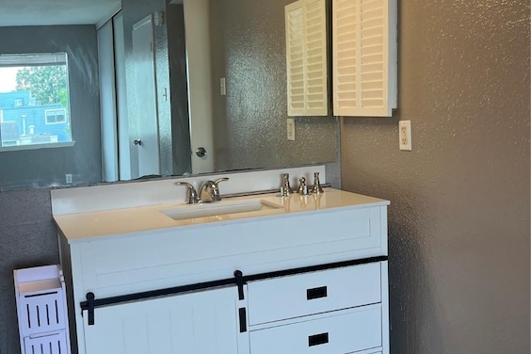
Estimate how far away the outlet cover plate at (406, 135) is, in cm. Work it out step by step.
Edges: (404, 120), (405, 151)
True size ≈ 11.5 cm
Size in the image = √((405 − 404)² + (151 − 120)²) = 31 px
Focal length ≈ 640 px
Distance = focal length × true size ÷ size in the image = 640 × 11.5 ÷ 31 = 237.4 cm
